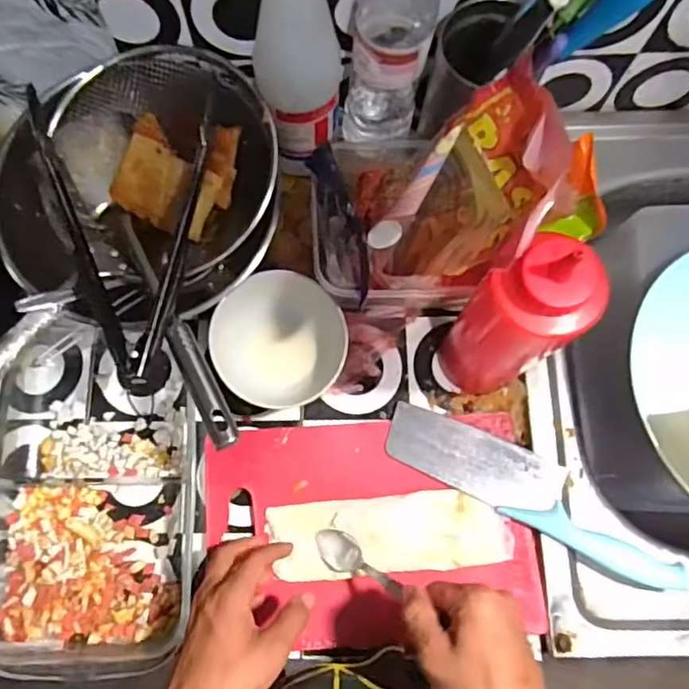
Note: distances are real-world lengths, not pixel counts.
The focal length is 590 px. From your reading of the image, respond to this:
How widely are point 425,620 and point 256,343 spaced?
0.271 metres

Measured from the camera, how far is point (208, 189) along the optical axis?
20.03 inches

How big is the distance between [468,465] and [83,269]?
0.365 metres

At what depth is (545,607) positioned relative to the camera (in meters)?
0.506

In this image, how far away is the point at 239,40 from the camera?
1.670 ft

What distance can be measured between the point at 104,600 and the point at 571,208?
1.638 feet

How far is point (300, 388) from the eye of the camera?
52.4 cm

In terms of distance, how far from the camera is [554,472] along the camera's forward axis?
0.528 metres

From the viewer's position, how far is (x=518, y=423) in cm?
54.4

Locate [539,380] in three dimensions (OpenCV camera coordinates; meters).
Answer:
(0.176, 0.033, 0.548)

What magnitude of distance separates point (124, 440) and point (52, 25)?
364mm

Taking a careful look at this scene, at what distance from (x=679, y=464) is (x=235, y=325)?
384mm

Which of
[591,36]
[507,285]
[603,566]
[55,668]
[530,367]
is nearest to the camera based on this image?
[507,285]

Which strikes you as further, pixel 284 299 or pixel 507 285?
pixel 284 299

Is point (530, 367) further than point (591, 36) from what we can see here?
Yes

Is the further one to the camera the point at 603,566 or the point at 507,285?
the point at 603,566

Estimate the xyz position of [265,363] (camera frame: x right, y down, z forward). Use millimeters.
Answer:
(-74, 18, 549)

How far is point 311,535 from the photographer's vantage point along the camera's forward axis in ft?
1.696

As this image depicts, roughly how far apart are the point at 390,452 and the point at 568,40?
0.349 m

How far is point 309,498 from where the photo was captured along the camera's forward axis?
20.86 inches

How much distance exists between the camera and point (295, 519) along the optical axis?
0.521m

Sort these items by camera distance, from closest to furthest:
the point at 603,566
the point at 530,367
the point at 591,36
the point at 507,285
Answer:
the point at 507,285
the point at 591,36
the point at 603,566
the point at 530,367

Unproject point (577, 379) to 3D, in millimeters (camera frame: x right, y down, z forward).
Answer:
(244, 37, 638)
